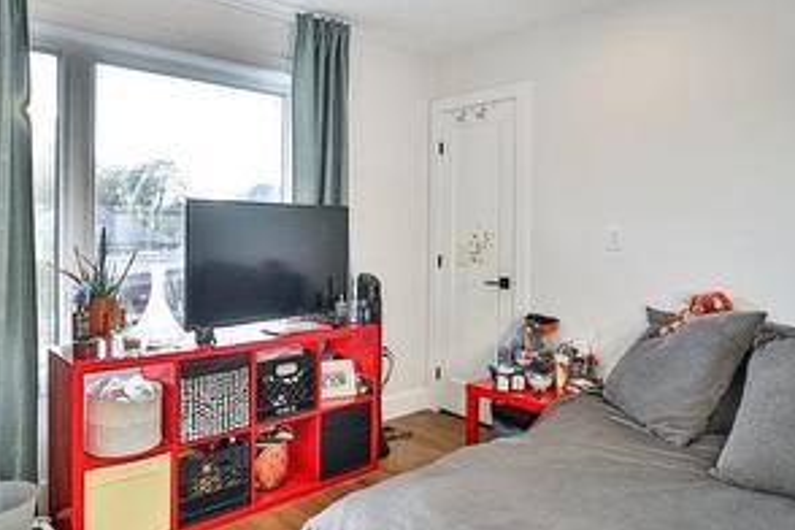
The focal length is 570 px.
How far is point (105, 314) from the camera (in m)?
2.322
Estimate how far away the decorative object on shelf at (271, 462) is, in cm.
271.9
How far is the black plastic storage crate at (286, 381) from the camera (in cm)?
270.1
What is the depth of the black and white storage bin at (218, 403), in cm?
243.2
